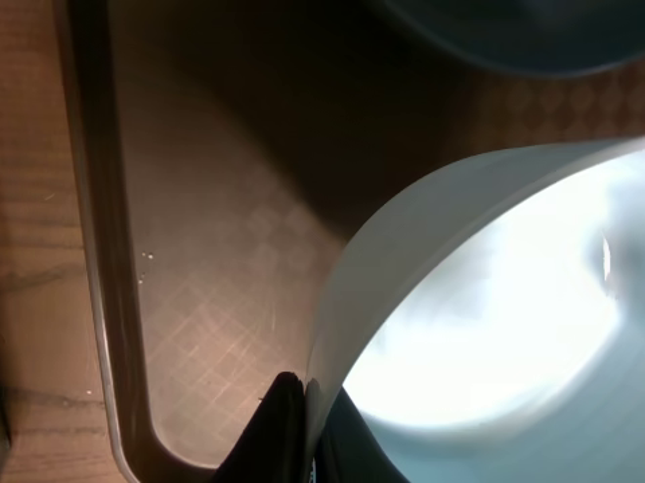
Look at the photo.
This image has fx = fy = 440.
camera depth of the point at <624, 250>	4.7 inches
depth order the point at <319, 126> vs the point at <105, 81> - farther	the point at <319, 126>
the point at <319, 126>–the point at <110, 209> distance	3.7 inches
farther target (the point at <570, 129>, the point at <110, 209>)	the point at <570, 129>
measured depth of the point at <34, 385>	7.3 inches
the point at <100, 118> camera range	6.6 inches
